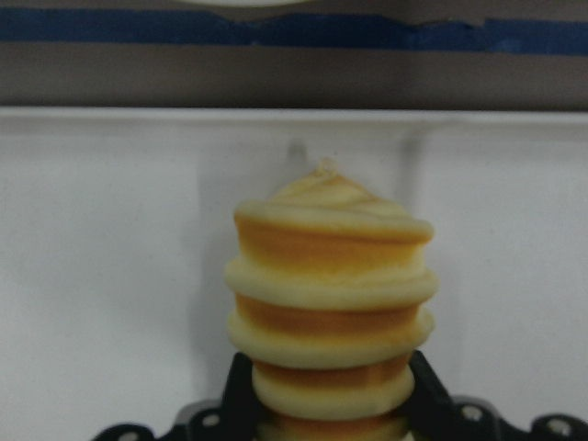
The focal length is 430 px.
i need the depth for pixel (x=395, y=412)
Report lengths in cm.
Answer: 12.2cm
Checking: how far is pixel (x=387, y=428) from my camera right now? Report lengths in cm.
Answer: 11.9cm
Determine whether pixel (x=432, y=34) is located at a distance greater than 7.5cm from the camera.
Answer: yes
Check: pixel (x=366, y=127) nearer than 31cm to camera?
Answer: yes
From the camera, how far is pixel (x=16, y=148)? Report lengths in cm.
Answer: 14.3cm
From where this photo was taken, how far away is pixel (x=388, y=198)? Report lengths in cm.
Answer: 14.4cm
